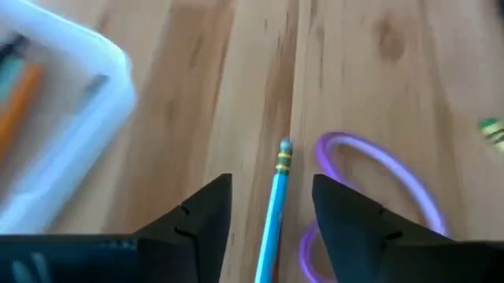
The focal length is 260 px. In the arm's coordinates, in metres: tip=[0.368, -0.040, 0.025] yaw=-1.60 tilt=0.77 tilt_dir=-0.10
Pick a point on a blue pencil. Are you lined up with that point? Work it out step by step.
Blue pencil: at (274, 197)
Where the gripper would land if lowered vertically: (271, 198)
Gap right in the picture ≈ 0.002 m
Gap up in the picture ≈ 0.001 m
Picture right, in the arm's axes = (cos(yaw), sin(yaw)) = (cos(-1.60), sin(-1.60)) = (-0.029, -1.000)
Picture up, in the arm's axes = (-sin(yaw), cos(yaw)) = (1.000, -0.029)
Move = gap right × picture right + gap up × picture up = 0.002 × (-0.029, -1.000) + 0.001 × (1.000, -0.029) = (0.001, -0.002) m
Target = tip + move = (0.368, -0.040) + (0.001, -0.002) = (0.369, -0.042) m
Length of the move = √(0.001² + (-0.002)²) = 0.002 m
Lined up (within 0.02 m)? 0.002 < 0.02, so yes
